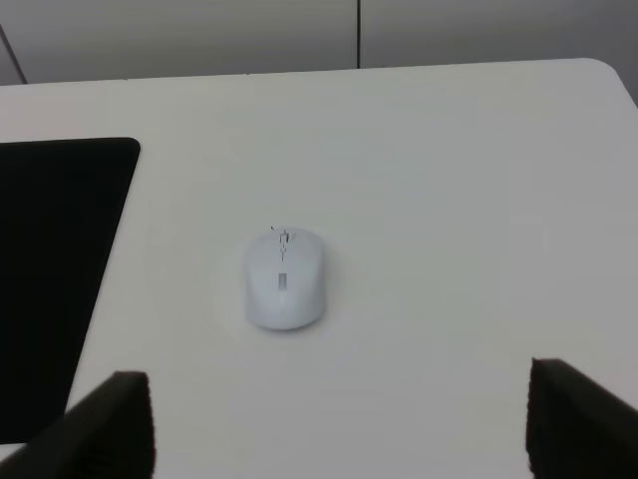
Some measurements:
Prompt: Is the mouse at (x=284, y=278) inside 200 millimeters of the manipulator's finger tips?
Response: no

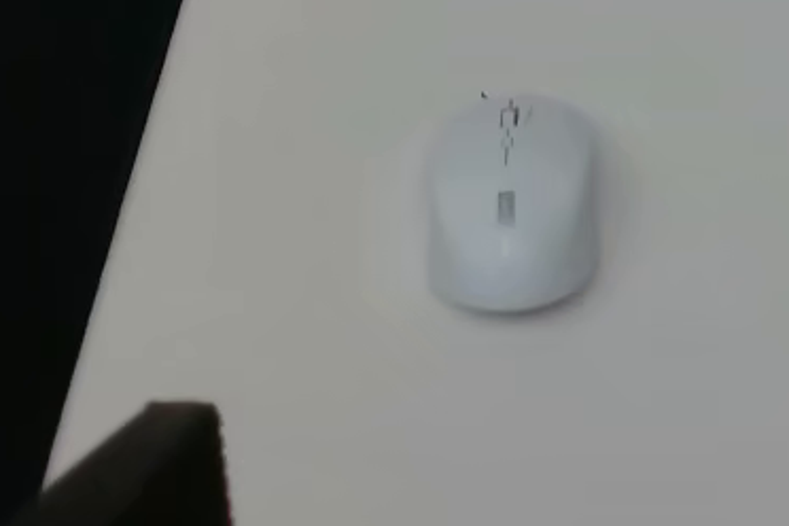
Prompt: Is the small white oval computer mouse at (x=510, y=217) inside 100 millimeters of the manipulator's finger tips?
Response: no

